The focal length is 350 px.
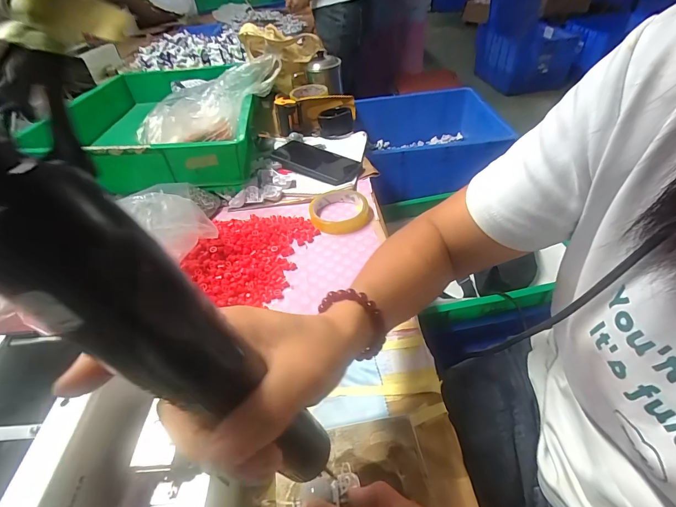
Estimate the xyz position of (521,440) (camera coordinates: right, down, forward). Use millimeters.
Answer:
(183, 186, 346)

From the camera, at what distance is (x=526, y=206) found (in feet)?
0.850

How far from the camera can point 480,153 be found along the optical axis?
3.452 ft

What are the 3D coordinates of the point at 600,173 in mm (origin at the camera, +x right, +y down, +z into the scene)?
(159, -48, 210)

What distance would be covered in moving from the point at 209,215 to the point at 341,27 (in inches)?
54.70

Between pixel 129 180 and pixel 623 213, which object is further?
pixel 129 180

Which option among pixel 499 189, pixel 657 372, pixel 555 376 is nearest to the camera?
pixel 657 372

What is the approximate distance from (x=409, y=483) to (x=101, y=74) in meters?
1.396

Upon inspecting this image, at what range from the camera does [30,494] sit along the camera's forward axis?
0.565ft

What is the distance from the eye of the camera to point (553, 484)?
312 mm

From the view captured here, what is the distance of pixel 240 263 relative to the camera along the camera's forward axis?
0.469m

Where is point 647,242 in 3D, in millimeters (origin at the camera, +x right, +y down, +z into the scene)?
(175, -6, 197)

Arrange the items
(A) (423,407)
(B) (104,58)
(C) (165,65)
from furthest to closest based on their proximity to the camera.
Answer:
1. (C) (165,65)
2. (B) (104,58)
3. (A) (423,407)

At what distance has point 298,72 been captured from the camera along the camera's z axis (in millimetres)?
902

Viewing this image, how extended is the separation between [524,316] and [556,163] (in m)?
0.585

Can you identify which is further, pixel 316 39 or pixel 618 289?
pixel 316 39

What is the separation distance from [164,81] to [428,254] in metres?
1.124

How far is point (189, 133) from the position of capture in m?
0.671

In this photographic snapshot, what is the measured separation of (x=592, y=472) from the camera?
0.287m

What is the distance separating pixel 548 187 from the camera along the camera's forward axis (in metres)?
0.244

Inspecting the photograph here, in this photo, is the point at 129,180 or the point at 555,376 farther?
the point at 129,180

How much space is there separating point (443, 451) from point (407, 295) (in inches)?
5.50

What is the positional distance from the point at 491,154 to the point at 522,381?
853 mm
